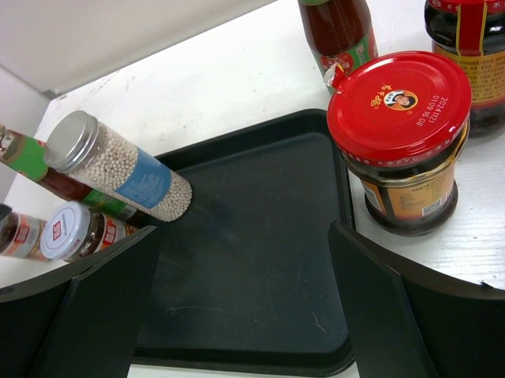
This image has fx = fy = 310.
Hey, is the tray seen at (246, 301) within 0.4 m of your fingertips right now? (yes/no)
yes
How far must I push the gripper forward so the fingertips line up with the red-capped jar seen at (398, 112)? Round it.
0.04 m from the fingertips.
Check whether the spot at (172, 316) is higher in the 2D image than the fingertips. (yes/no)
No.
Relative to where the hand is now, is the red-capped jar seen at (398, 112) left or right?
Hmm, right.
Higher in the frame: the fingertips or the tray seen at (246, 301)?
In the frame, the fingertips appear higher than the tray seen at (246, 301).
